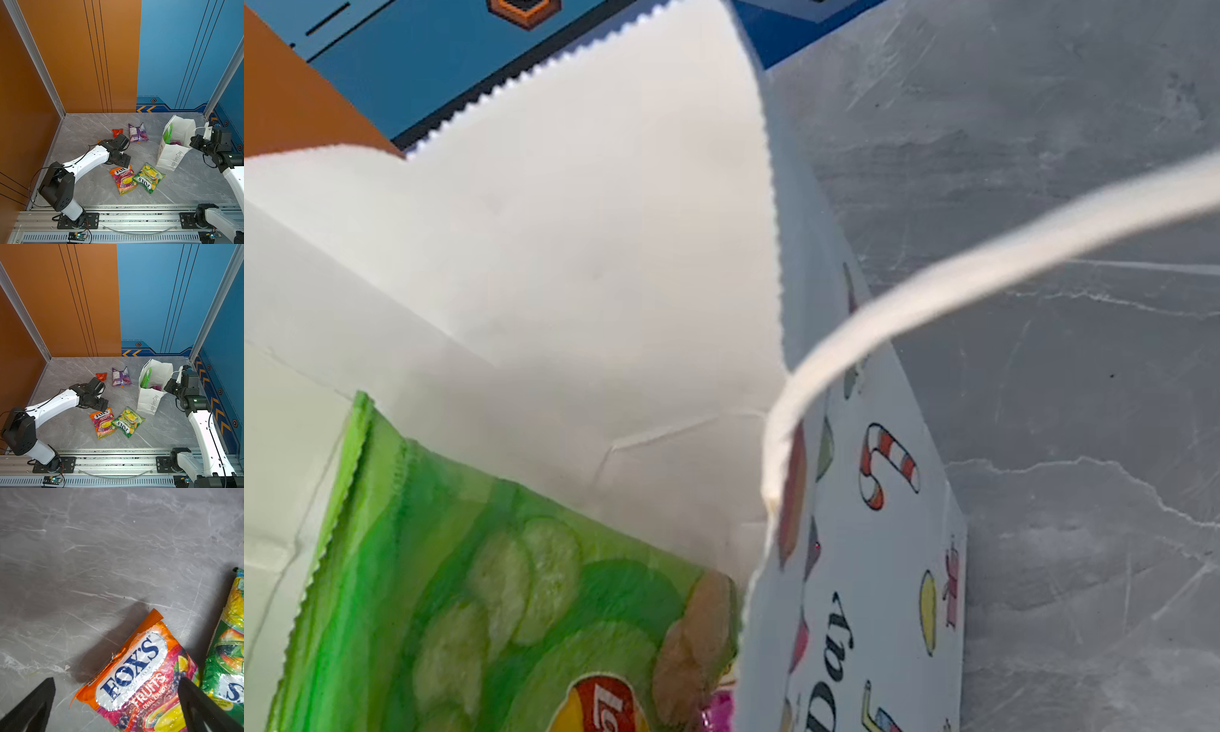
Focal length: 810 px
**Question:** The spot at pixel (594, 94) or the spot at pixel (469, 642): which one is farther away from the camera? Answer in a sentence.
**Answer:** The spot at pixel (469, 642) is deeper.

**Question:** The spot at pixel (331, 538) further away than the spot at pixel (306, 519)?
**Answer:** No

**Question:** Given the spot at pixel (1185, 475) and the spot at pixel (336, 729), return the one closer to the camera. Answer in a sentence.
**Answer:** The nearer one is the spot at pixel (336, 729).

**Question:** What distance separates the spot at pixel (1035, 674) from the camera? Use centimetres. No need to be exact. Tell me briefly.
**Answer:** 31 cm or so.

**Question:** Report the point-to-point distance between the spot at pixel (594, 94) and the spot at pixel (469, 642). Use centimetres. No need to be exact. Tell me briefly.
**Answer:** 10 cm or so.

